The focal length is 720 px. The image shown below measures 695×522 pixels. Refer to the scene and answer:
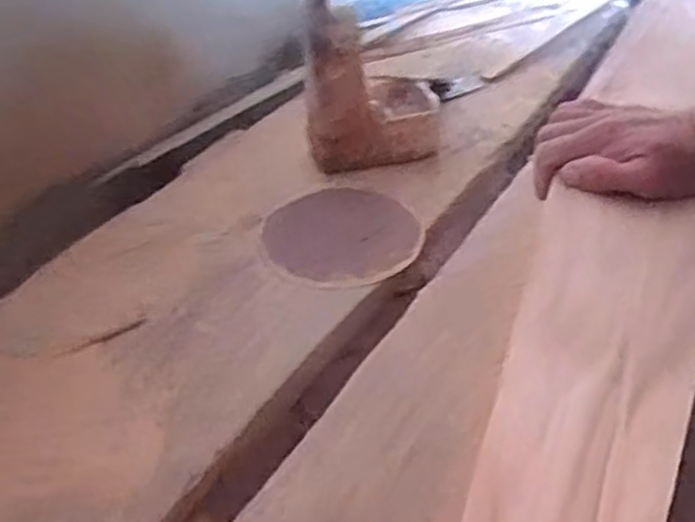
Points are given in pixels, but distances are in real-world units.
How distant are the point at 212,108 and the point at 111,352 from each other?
0.460m

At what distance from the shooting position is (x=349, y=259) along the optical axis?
73.9cm

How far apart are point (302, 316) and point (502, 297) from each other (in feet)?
0.612

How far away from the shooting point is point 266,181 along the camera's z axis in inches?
32.76

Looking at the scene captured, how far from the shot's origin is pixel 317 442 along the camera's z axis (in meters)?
0.569

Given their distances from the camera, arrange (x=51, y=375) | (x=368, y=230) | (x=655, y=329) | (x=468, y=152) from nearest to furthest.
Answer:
(x=655, y=329)
(x=51, y=375)
(x=368, y=230)
(x=468, y=152)

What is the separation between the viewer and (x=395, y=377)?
23.99 inches

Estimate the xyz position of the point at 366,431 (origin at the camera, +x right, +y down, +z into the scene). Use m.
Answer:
(0.014, 0.132, 0.568)

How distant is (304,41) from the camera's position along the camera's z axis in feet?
3.535

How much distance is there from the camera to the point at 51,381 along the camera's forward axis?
616mm

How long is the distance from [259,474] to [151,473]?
0.266 ft

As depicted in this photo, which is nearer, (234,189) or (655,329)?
(655,329)

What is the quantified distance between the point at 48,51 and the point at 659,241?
0.666 meters

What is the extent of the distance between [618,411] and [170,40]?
2.348 ft

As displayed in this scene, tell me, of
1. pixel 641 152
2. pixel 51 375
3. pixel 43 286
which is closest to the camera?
pixel 641 152

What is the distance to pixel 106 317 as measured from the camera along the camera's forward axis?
0.667m

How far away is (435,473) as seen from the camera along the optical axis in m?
0.532

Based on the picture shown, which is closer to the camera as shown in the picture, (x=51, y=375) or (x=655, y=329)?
(x=655, y=329)

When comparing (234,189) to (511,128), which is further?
(511,128)

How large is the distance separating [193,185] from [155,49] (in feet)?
0.653

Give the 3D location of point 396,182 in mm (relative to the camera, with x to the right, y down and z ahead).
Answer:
(57, -91, 839)

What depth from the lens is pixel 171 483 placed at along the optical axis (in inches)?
21.10

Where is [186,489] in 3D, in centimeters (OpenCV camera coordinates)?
(-11.7, 16.6, 53.1)
